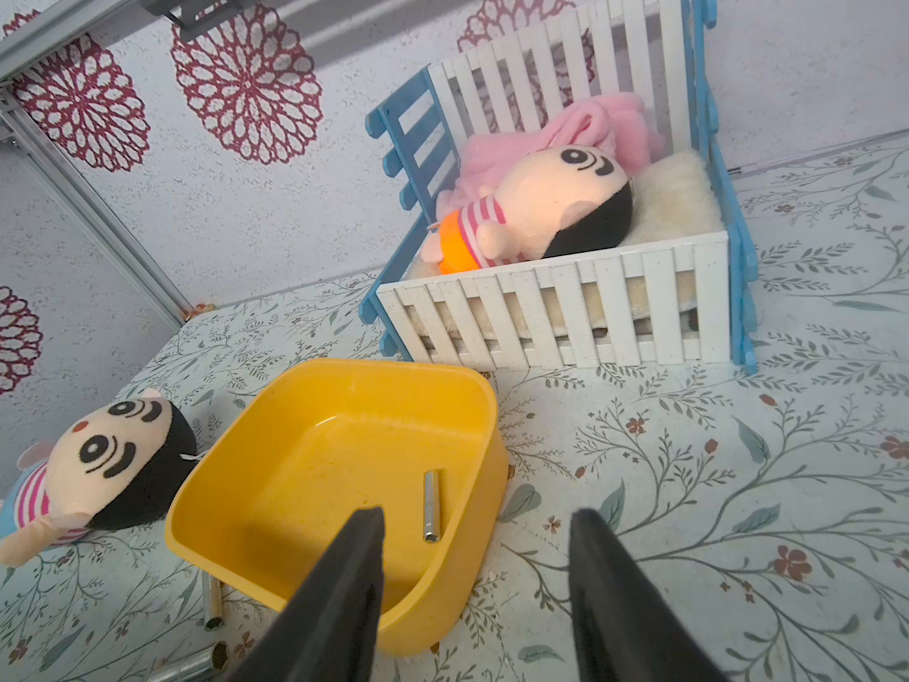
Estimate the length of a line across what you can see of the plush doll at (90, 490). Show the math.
True size ≈ 9.0 cm
Edge pixels: (66, 431), (106, 529)
Size in pixels = √((106 - 66)² + (529 - 431)²) = 106 px
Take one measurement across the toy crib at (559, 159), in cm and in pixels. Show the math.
True size ≈ 34.3 cm
Edge pixels: (558, 366), (560, 14)
Size in pixels = √((560 - 558)² + (366 - 14)²) = 352 px
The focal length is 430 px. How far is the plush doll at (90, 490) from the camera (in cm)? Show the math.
Depth = focal length × true size / size in pixels = 430 × 9.0 / 106 = 36.5 cm
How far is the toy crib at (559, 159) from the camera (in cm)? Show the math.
Depth = focal length × true size / size in pixels = 430 × 34.3 / 352 = 41.9 cm
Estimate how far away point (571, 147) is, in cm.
35.4
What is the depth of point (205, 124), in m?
0.638
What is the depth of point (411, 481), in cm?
33.8
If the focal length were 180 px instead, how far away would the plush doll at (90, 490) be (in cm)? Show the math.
Depth = focal length × true size / size in pixels = 180 × 9.0 / 106 = 15.3 cm
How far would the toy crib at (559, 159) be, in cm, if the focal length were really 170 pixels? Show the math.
Depth = focal length × true size / size in pixels = 170 × 34.3 / 352 = 16.6 cm
